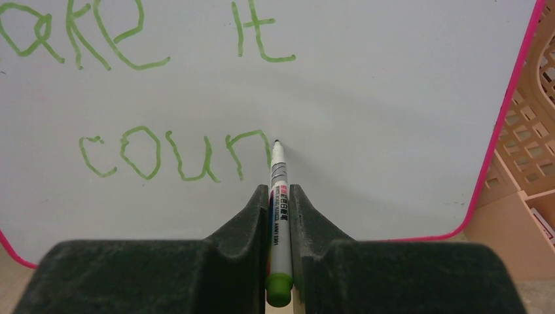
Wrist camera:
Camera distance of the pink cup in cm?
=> This photo doesn't show any pink cup.
Find the white marker. Give the pixel, then the depth in cm.
=> 281,176, 15.4 cm
Which sits closer to the camera, the spot at 184,106 or the spot at 271,259, in this frame?
=> The spot at 271,259.
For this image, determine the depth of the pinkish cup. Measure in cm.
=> I can't tell, because I don't see any pinkish cup.
Find the depth of the spot at 294,271. Measure in cm.
=> 8.7 cm.
